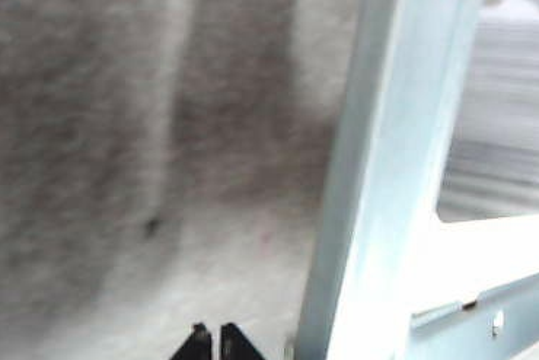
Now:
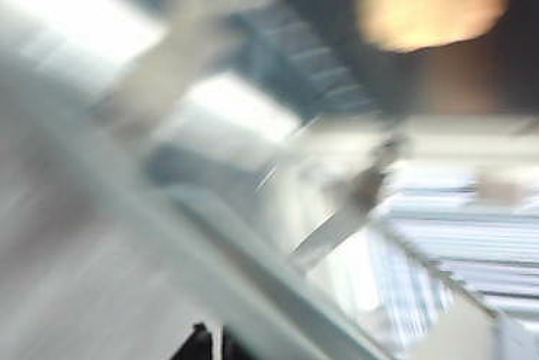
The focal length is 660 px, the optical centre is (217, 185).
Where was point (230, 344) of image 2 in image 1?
on the gripper
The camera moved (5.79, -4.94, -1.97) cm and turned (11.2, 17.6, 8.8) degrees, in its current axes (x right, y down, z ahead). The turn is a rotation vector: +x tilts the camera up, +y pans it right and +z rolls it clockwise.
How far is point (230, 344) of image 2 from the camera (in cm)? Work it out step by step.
Match in image 1: it moves with the camera, so can't triangulate
Depth ≈ 10.4 cm
